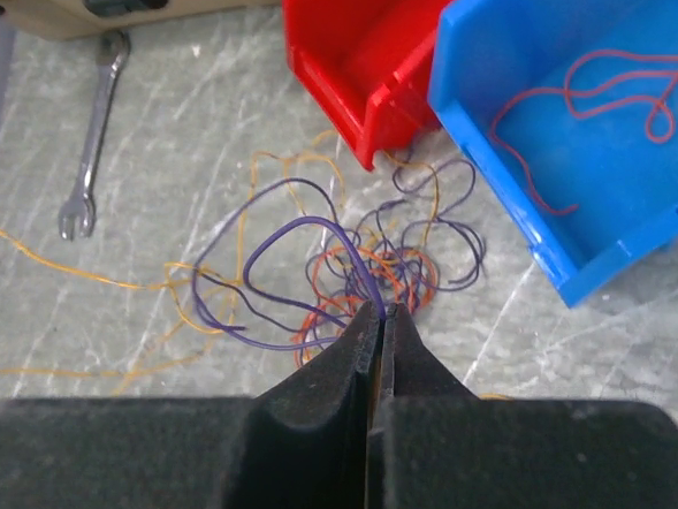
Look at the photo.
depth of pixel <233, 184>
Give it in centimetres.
About 45.9 centimetres.

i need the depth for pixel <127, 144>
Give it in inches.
About 21.3 inches.

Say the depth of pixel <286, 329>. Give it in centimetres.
About 41.2 centimetres.

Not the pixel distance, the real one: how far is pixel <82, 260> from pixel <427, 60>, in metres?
About 0.435 metres.

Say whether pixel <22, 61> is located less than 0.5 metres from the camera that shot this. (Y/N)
N.

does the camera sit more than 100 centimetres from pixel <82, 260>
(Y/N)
N.

